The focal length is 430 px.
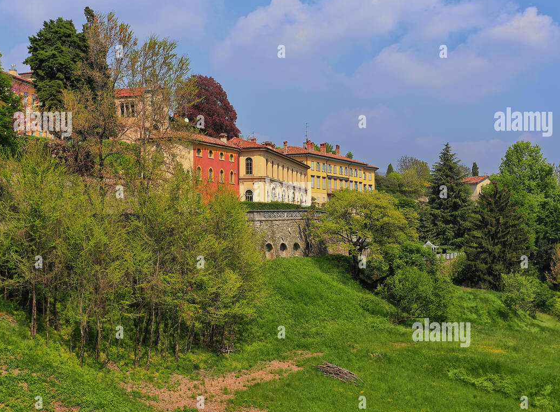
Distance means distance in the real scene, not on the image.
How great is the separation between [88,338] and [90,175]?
12.8 metres

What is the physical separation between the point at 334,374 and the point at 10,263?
18061mm

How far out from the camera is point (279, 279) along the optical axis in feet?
117

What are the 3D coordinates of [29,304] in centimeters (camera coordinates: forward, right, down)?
(2331, -1374, 539)

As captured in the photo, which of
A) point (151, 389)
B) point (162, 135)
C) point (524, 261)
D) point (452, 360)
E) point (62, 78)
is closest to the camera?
point (151, 389)

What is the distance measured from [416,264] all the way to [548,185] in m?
40.1

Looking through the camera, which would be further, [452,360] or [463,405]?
[452,360]

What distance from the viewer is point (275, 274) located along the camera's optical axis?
36.4 metres

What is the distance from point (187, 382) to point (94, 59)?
2280 cm

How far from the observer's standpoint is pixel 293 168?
229 ft

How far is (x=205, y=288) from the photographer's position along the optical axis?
25.3 meters

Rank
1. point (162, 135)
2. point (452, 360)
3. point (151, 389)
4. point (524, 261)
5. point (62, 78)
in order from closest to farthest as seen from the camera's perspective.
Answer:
1. point (151, 389)
2. point (452, 360)
3. point (162, 135)
4. point (62, 78)
5. point (524, 261)

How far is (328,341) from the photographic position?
29420 mm

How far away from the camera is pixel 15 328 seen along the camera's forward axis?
2097 centimetres

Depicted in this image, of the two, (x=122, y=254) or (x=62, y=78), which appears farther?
(x=62, y=78)

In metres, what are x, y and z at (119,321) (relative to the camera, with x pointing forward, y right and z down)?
(24.78, -9.37, 6.76)

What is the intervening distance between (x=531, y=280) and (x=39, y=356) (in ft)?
154

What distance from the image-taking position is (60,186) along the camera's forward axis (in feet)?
77.4

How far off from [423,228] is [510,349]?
29654 millimetres

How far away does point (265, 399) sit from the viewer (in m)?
20.9

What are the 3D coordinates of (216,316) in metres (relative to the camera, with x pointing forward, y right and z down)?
(24.80, -3.71, 6.48)

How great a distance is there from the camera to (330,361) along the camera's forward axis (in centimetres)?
2582

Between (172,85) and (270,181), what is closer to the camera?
(172,85)
